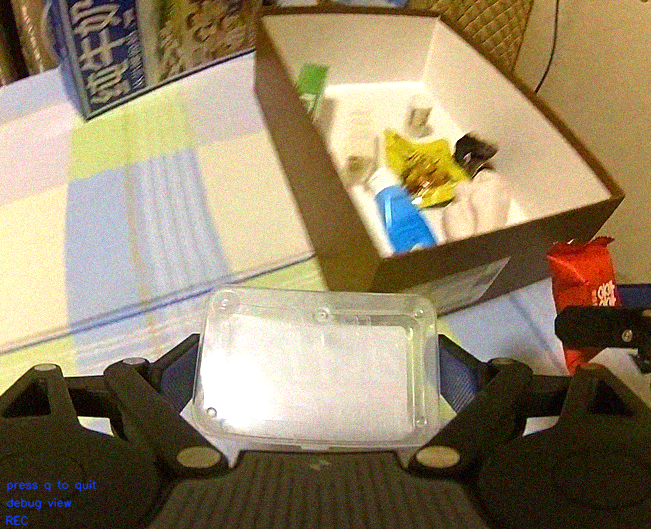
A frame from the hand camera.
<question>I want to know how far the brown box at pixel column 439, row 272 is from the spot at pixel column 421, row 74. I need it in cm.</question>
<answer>39.4 cm</answer>
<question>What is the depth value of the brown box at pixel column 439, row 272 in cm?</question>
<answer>25.0 cm</answer>
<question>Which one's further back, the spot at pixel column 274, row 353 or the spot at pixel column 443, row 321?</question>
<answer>the spot at pixel column 443, row 321</answer>
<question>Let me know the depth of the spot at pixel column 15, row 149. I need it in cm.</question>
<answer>38.1 cm</answer>
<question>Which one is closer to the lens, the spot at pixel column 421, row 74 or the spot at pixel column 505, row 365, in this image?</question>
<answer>the spot at pixel column 505, row 365</answer>
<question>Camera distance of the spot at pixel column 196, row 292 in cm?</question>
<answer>32.0 cm</answer>
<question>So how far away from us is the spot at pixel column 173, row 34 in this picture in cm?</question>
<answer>42.2 cm</answer>
